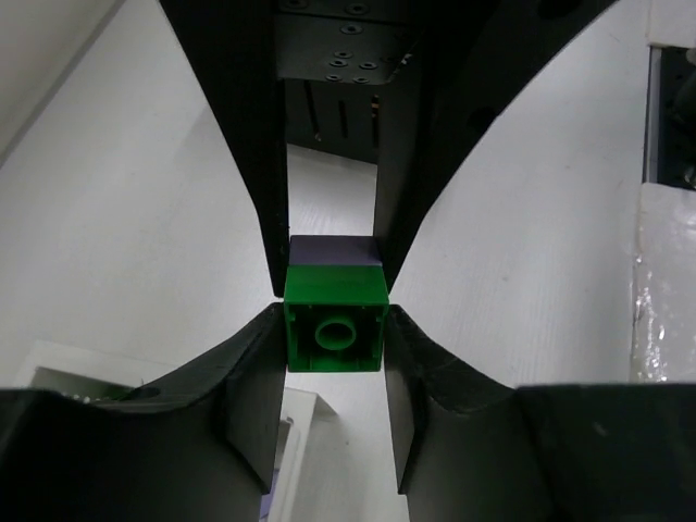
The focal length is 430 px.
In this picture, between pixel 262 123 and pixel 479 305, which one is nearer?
pixel 262 123

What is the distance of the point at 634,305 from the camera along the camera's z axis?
0.383m

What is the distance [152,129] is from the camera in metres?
0.504

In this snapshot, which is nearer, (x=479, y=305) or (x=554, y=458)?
(x=554, y=458)

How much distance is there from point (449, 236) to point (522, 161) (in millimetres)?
122

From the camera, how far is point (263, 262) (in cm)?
42.5

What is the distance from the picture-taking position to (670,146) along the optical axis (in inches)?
17.43

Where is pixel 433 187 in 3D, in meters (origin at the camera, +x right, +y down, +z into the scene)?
(0.023, -0.023, 0.121)

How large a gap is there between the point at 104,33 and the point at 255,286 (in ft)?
1.482

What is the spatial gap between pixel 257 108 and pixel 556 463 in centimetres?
9.1

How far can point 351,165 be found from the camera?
465mm

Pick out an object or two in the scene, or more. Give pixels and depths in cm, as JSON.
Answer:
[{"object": "green brick", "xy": [334, 309], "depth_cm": 13.5}]

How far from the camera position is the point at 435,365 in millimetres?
89

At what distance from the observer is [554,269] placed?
1.322ft

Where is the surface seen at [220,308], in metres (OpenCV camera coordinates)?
(-0.126, 0.040, 0.409)

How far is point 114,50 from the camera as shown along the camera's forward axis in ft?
1.852

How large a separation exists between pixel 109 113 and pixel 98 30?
0.527ft

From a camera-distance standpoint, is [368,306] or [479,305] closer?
[368,306]
